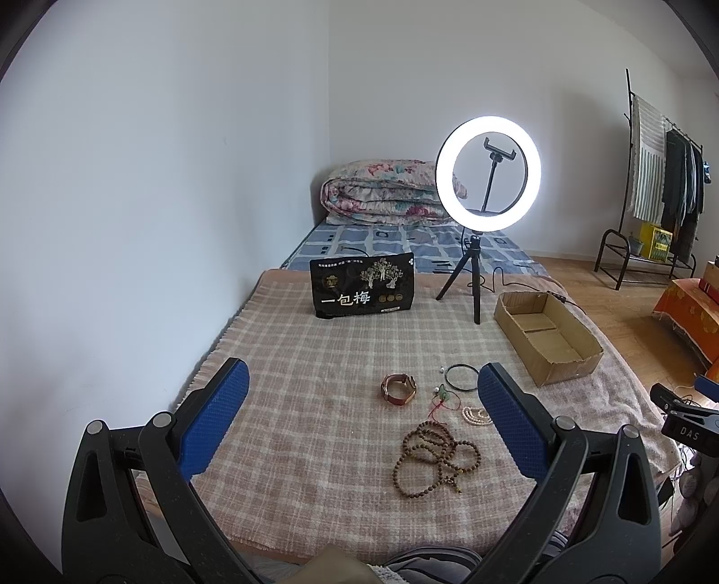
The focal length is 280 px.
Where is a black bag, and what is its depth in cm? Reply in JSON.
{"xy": [353, 285], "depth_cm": 63.0}
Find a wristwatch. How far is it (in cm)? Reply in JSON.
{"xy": [400, 378], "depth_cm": 46.1}
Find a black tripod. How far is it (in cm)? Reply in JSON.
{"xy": [498, 155], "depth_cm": 47.5}
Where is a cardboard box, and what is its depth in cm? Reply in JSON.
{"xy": [555, 347], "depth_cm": 50.0}
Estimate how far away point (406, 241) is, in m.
1.193
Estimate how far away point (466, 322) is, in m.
0.622
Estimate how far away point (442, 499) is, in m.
0.268
